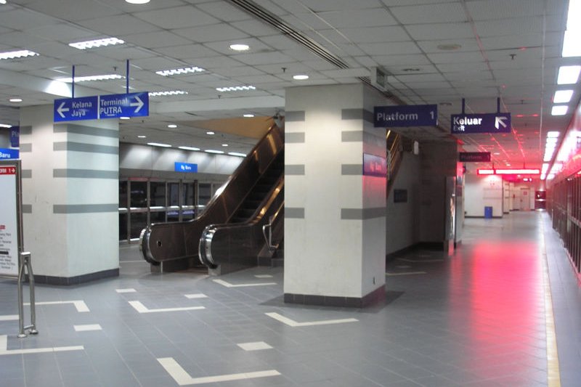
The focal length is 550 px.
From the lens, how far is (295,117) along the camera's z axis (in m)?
9.04

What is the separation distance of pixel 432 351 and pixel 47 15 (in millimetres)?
5498

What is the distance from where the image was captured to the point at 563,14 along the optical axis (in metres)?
5.27

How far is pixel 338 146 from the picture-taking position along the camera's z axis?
8.77m

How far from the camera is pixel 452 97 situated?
10.1 metres

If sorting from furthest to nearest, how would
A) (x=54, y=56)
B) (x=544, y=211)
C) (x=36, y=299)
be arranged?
(x=544, y=211) > (x=36, y=299) > (x=54, y=56)

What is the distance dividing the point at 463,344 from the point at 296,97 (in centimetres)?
462

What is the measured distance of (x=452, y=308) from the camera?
8680mm

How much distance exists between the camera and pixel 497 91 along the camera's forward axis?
9.30 m

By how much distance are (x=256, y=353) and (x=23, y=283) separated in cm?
699

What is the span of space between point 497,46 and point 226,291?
20.7 ft

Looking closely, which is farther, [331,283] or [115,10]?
[331,283]

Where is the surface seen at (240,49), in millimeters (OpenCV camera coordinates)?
(-611, -1774, 6773)

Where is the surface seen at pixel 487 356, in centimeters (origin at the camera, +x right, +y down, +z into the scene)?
(218, 181, 610)

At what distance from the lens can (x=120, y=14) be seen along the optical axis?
17.9ft

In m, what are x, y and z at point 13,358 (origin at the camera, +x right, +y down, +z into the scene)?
(-3.03, 1.80, 6.02)

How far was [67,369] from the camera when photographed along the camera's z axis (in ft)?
18.5

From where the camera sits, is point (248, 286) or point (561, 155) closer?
point (248, 286)

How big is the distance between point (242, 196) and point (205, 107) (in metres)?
5.30

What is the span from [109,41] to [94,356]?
12.1 ft

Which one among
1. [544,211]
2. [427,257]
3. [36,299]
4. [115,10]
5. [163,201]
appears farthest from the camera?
[544,211]

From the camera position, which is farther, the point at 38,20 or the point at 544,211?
the point at 544,211

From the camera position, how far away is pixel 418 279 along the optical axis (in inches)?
460
